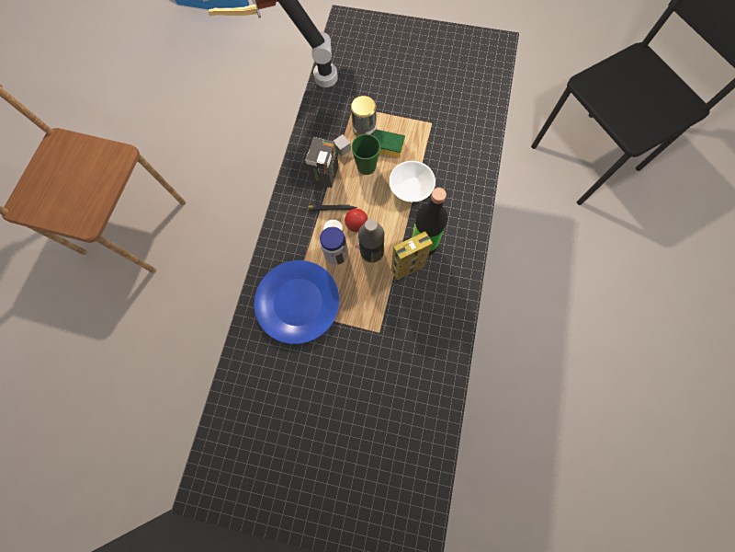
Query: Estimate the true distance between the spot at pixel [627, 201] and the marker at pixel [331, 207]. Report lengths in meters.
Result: 1.67 m
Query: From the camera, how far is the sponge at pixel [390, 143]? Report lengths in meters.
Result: 1.24 m
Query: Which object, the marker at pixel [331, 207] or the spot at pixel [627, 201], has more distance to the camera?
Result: the spot at pixel [627, 201]
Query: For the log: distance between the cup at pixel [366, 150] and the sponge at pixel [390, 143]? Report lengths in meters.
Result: 0.08 m
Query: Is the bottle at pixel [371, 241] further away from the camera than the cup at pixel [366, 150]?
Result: no
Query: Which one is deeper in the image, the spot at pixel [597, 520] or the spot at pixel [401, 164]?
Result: the spot at pixel [597, 520]
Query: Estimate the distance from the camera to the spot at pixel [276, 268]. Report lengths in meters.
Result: 1.15 m
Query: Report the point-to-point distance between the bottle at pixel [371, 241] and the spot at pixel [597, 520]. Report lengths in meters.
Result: 1.55 m
